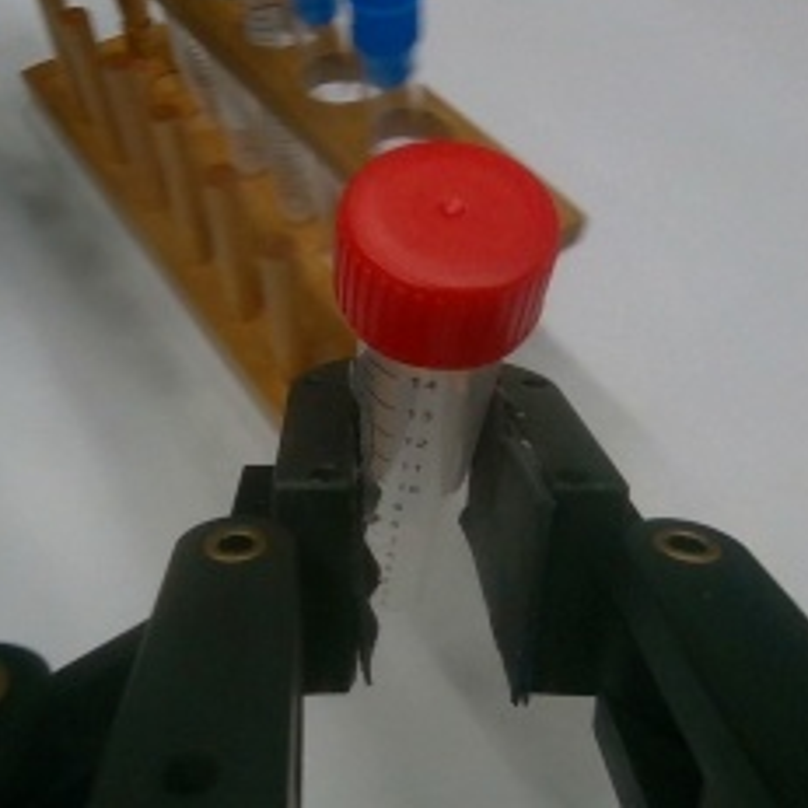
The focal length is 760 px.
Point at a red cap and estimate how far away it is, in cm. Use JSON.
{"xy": [449, 222], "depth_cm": 5.6}
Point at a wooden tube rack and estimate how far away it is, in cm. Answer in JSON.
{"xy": [113, 82], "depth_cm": 22.7}
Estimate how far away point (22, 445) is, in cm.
23.6
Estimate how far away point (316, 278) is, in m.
0.255
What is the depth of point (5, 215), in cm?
29.2
